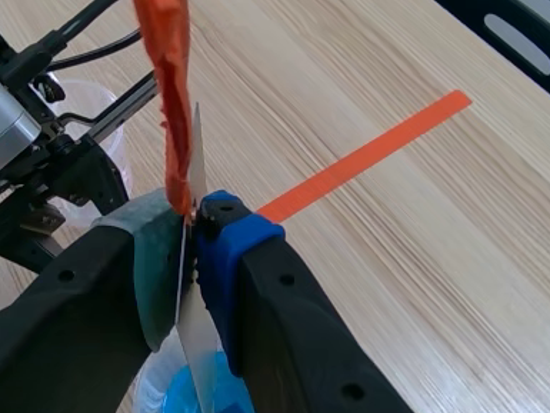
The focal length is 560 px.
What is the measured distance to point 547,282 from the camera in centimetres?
43.1

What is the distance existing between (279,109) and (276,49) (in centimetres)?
7.2

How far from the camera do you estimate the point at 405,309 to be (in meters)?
0.42

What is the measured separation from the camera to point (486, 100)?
509 mm

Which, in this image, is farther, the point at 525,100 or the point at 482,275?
the point at 525,100

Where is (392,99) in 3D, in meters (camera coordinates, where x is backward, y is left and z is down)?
(-0.509, -0.105, -0.097)

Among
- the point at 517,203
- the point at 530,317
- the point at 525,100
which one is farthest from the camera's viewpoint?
the point at 525,100

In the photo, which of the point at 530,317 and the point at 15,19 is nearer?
the point at 530,317

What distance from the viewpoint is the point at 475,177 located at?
18.59 inches

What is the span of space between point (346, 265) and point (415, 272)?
0.05 meters

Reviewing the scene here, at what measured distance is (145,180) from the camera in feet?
1.53

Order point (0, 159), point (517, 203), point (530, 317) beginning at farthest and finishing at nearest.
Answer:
point (517, 203), point (530, 317), point (0, 159)

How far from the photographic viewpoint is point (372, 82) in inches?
20.38

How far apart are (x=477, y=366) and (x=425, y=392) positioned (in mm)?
43

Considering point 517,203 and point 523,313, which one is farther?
point 517,203

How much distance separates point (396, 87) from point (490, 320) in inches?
8.69

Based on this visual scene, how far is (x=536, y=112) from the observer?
50.3 centimetres

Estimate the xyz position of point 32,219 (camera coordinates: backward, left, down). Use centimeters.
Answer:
(-28.7, 12.7, 0.7)

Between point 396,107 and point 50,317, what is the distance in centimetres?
46.2

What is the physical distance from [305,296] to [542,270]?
40.4 centimetres

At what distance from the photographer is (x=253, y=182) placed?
469 mm

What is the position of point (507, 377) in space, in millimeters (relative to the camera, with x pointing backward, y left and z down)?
(-398, -162, 120)

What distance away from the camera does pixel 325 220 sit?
0.45 metres
